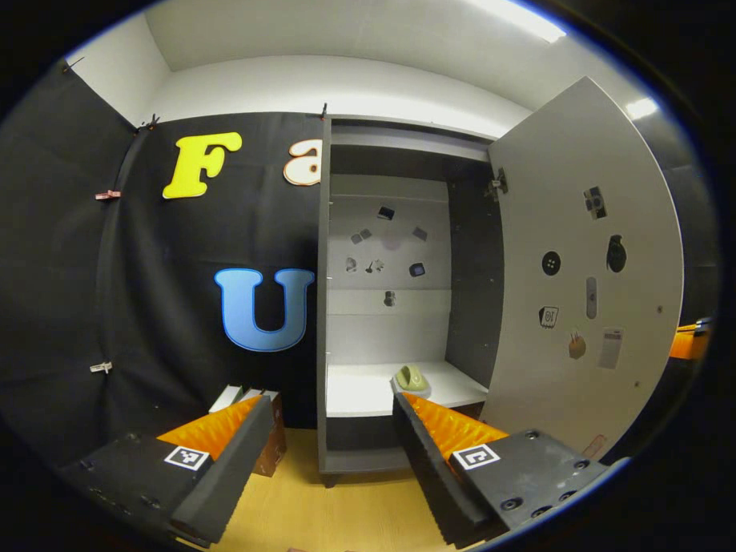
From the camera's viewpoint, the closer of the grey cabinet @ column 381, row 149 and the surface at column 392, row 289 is the grey cabinet @ column 381, row 149.
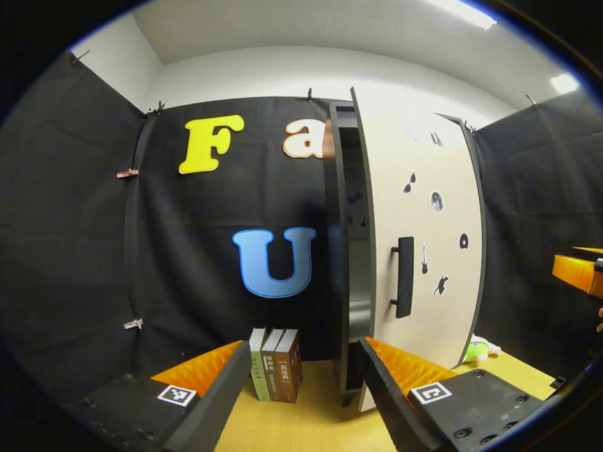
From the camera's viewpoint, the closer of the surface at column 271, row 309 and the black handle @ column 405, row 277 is the black handle @ column 405, row 277.
